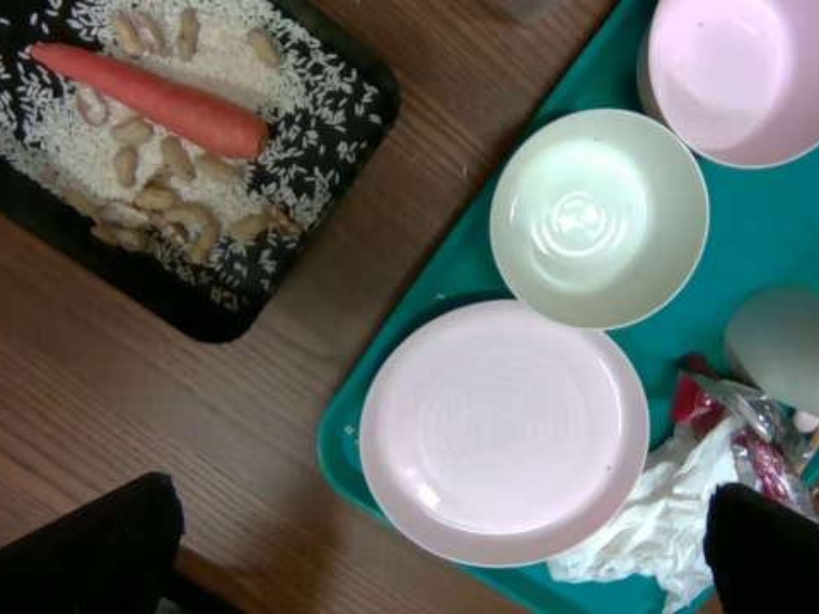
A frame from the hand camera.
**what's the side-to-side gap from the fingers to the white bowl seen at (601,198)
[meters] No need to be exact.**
Roughly 0.09 m right for the white bowl seen at (601,198).

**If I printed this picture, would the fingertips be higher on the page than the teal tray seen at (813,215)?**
No.

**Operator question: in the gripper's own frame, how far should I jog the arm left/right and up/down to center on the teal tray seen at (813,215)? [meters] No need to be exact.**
Aligning the claw with the teal tray seen at (813,215) in the gripper's frame takes 0.24 m right and 0.03 m down.

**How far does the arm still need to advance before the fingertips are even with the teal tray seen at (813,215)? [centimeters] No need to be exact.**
27 cm forward.

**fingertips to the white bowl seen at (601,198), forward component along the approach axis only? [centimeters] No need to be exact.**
Estimated 26 cm.

